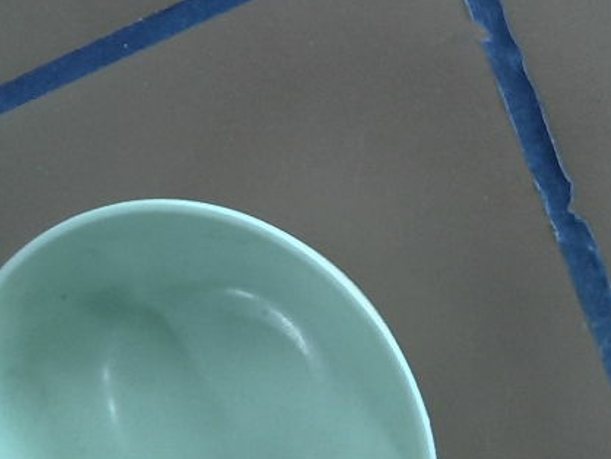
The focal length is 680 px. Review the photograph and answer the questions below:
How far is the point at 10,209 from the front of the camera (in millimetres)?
243

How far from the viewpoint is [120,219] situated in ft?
0.59

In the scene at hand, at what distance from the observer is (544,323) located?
0.20 m

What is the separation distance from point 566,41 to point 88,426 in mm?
189

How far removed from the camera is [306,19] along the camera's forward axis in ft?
0.70

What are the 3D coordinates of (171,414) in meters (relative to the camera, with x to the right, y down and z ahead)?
(-0.043, 0.059, 0.222)

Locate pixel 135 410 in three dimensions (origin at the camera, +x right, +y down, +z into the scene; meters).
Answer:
(-0.055, 0.058, 0.223)

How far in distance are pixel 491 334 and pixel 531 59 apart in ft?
0.27

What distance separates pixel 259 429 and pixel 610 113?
0.14 meters

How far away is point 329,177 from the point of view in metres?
0.21

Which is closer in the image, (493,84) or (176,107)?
(493,84)

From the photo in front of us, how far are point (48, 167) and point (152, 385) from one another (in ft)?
0.28

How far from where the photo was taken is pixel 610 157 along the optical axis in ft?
0.64

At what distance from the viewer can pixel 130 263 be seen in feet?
0.65

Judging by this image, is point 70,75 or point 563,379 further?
point 70,75

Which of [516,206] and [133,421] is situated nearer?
[516,206]

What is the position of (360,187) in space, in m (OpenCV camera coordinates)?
(0.017, -0.013, 0.213)

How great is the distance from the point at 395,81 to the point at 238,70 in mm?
52

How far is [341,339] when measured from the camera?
8.20 inches

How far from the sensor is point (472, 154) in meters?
0.20
